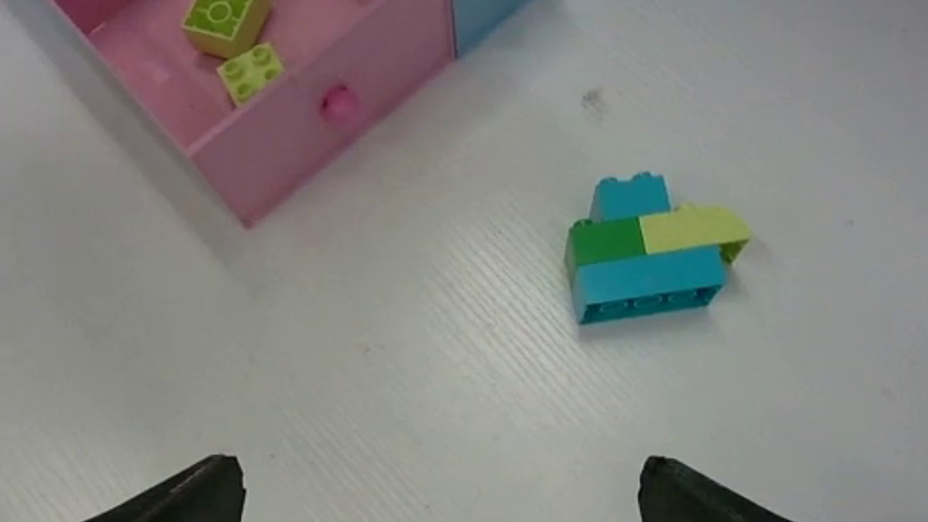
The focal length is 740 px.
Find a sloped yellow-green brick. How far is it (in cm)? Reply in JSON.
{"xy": [691, 227], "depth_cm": 33.1}
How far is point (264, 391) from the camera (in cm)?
36.2
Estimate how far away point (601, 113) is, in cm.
38.4
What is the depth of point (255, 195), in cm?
37.0
